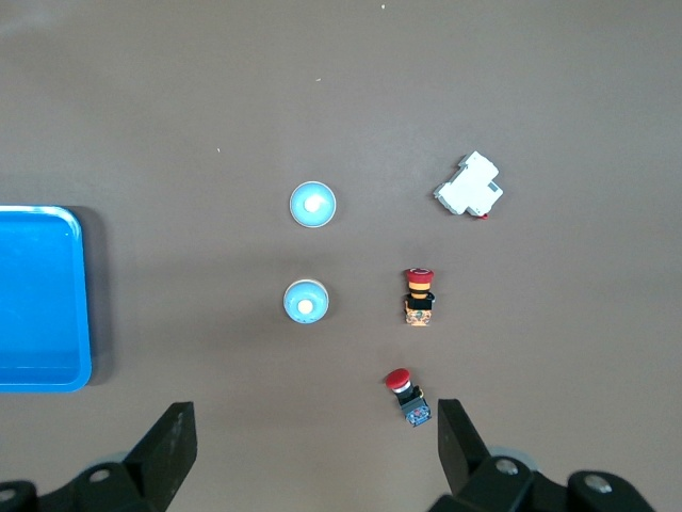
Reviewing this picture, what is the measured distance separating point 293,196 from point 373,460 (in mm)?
416

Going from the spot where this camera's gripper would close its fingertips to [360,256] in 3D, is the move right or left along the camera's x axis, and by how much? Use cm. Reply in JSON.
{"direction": "right", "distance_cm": 3.6}

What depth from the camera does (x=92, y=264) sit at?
1.928ft

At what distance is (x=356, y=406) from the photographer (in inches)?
24.41

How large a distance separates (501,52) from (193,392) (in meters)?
0.652

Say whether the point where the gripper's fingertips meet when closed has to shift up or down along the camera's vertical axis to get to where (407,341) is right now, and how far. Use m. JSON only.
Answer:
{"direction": "down", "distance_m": 0.064}

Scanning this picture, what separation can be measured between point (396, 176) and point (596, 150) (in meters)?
0.282

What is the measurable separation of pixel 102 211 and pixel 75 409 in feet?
0.995

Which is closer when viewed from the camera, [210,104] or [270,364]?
[210,104]

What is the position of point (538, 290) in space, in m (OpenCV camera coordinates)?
(0.285, 0.048, 0.599)

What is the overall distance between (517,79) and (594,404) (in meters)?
0.493

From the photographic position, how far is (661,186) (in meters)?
0.580

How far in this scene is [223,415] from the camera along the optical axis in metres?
0.620

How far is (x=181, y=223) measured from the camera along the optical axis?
581 millimetres

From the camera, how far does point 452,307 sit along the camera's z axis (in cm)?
60.1

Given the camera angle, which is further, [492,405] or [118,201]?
[492,405]

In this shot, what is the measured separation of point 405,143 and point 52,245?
0.519m

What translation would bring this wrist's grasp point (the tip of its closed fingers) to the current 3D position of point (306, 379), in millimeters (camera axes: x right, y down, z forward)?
(-44, 121, 450)

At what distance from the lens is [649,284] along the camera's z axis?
599mm

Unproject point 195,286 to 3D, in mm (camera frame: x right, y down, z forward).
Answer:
(-213, 41, 594)

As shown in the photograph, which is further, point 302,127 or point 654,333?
point 654,333

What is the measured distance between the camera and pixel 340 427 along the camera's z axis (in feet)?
2.048

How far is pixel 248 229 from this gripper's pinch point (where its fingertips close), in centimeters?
44.9

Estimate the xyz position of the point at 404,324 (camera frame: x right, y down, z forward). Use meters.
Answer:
(0.089, 0.098, 0.604)

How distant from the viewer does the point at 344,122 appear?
566 millimetres
